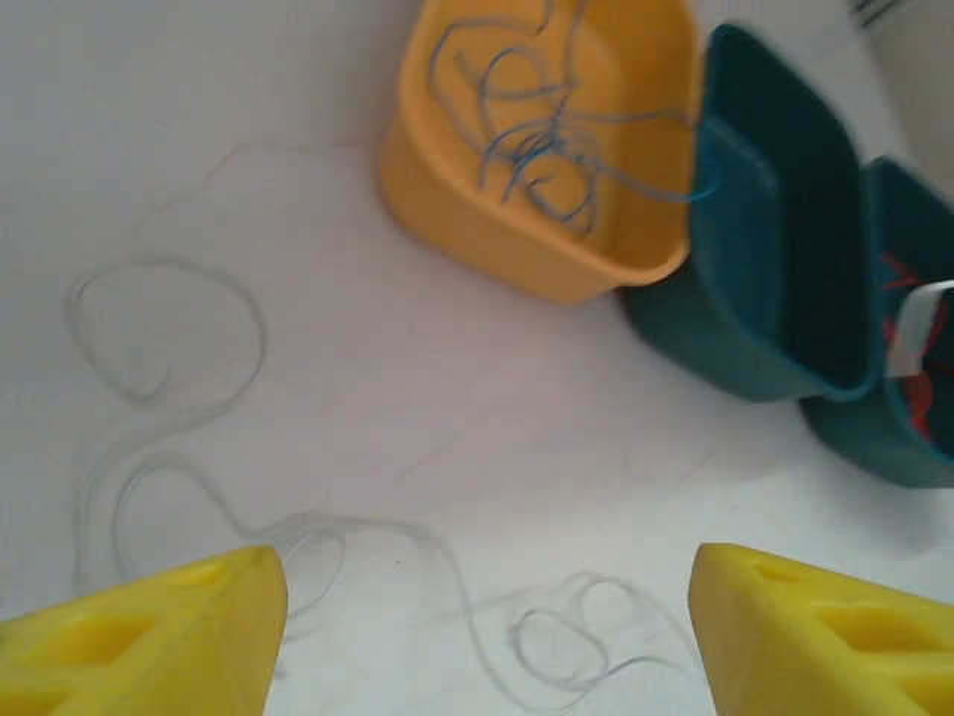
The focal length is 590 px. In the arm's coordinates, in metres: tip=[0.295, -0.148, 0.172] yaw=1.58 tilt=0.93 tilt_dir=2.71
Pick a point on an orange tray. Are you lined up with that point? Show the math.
Orange tray: pixel (637, 58)
Where the gripper would land if it went straight down: (285, 578)
Gap right in the image: about 0.194 m
Gap up in the image: about 0.329 m
Image right, in the arm's axes = (cos(yaw), sin(yaw)) = (cos(1.58), sin(1.58)) = (-0.009, 1.000)
Image up, in the arm's axes = (-sin(yaw), cos(yaw)) = (-1.000, -0.009)
Move = gap right * image right + gap up * image up = 0.194 * (-0.009, 1.000) + 0.329 * (-1.000, -0.009) = (-0.331, 0.191) m
Target = tip + move = (0.295, -0.148) + (-0.331, 0.191) = (-0.036, 0.043) m
Distance to move = sqrt((-0.331)^2 + 0.191^2) = 0.382 m
Lined up (within 0.02 m)? 0.382 >= 0.02, so no
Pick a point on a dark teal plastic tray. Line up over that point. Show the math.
Dark teal plastic tray: pixel (763, 313)
Where the gripper would land if it went straight down: (285, 578)
Gap right in the image: about 0.313 m
Gap up in the image: about 0.172 m
Image right, in the arm's axes = (cos(yaw), sin(yaw)) = (cos(1.58), sin(1.58)) = (-0.009, 1.000)
Image up, in the arm's axes = (-sin(yaw), cos(yaw)) = (-1.000, -0.009)
Move = gap right * image right + gap up * image up = 0.313 * (-0.009, 1.000) + 0.172 * (-1.000, -0.009) = (-0.175, 0.311) m
Target = tip + move = (0.295, -0.148) + (-0.175, 0.311) = (0.120, 0.163) m
Distance to move = sqrt((-0.175)^2 + 0.311^2) = 0.357 m
Lined up before moving (within 0.02 m)? 0.357 >= 0.02, so no
